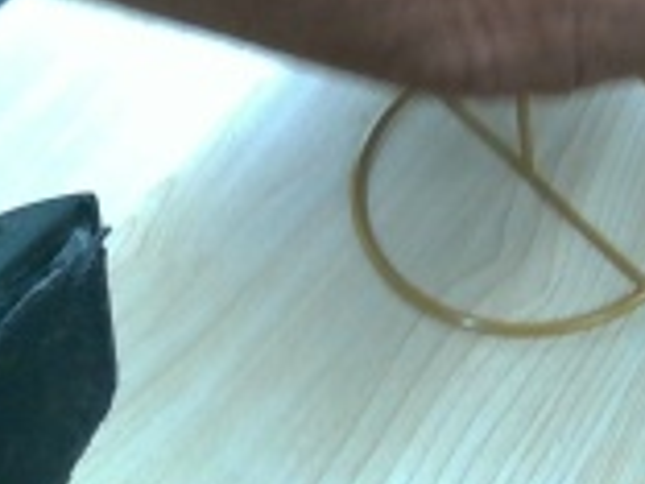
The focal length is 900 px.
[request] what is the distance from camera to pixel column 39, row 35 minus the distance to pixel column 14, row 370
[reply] Roughly 43.9 centimetres farther from the camera.
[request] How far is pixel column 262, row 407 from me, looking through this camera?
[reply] I'd say 36.4 centimetres.
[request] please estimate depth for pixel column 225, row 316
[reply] 39.0 centimetres from the camera.
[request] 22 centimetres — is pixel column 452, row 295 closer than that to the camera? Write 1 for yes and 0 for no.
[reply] 0
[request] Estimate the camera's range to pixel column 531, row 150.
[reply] About 39.4 centimetres.
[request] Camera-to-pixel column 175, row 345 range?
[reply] Roughly 38.8 centimetres.
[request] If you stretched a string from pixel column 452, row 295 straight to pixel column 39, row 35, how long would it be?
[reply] approx 29.5 centimetres
